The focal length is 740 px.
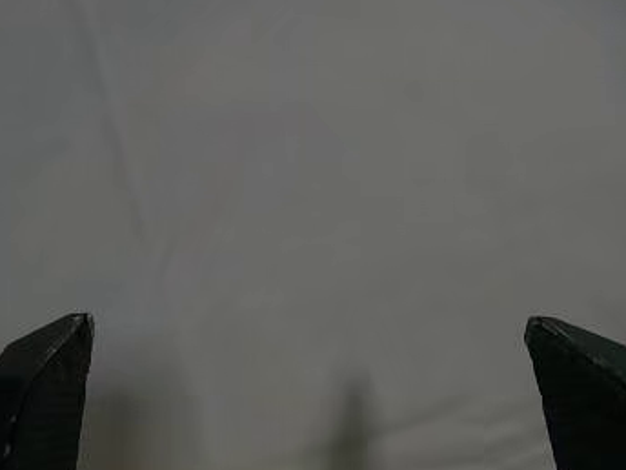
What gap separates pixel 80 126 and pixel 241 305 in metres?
0.081

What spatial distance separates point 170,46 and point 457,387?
14.7 cm

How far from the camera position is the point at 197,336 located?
20.1 centimetres

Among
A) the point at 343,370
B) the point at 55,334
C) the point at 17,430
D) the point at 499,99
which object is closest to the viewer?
the point at 17,430

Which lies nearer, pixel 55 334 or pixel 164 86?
pixel 55 334

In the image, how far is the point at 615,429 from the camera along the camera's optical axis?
0.291ft

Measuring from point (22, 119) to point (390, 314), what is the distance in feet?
0.437

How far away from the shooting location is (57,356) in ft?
0.313

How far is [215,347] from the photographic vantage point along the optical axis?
201mm

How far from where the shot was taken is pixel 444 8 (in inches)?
11.19

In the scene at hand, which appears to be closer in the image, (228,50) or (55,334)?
(55,334)

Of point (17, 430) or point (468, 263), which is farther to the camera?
point (468, 263)

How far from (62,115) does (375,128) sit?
102 millimetres

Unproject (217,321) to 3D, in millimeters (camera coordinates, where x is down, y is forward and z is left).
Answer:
(24, 204, 27)

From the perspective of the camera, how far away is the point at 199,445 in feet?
0.624

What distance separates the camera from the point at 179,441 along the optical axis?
0.622ft

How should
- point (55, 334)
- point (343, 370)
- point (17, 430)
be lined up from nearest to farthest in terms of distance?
point (17, 430) < point (55, 334) < point (343, 370)

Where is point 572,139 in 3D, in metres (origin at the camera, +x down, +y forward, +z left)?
(-0.033, 0.261, -0.088)

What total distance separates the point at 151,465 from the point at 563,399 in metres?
0.117

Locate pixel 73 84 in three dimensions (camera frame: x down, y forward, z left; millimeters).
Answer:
(-51, 243, 81)

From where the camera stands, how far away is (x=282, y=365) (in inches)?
7.98

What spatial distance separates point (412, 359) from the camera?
0.700 feet

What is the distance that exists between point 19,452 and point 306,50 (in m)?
0.205
